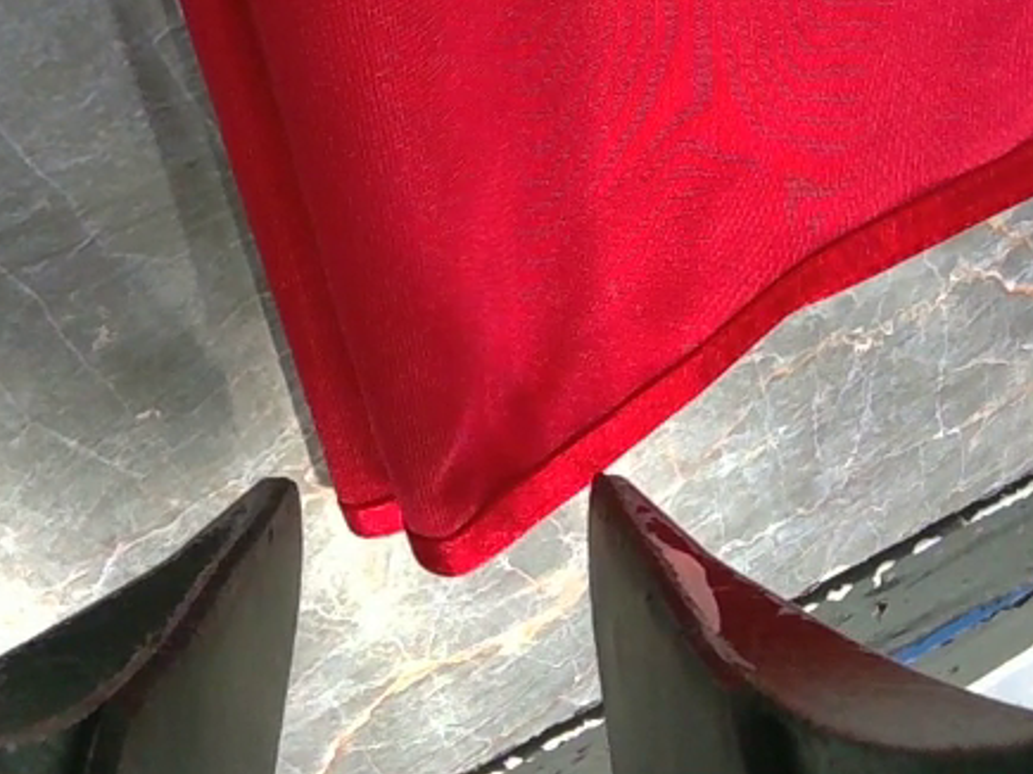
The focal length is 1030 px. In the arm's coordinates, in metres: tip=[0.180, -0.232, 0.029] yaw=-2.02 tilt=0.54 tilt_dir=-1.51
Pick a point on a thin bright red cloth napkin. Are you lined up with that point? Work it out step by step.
Thin bright red cloth napkin: pixel (649, 53)
Spot straight below the gripper: (423, 477)
Error right in the image ~ 0.044 m
Error up in the image ~ 0.053 m
Image right, in the arm's axes = (cos(yaw), sin(yaw)) = (cos(-2.02), sin(-2.02)) = (-0.434, -0.901)
Image up, in the arm's axes = (-sin(yaw), cos(yaw)) = (0.901, -0.434)
Move = error right * image right + error up * image up = 0.044 * (-0.434, -0.901) + 0.053 * (0.901, -0.434) = (0.029, -0.063) m
New position = tip + move = (0.180, -0.232) + (0.029, -0.063) = (0.209, -0.295) m
Length of the move = sqrt(0.029**2 + (-0.063)**2) = 0.069 m
Lined up (within 0.02 m)? 0.069 >= 0.02, so no
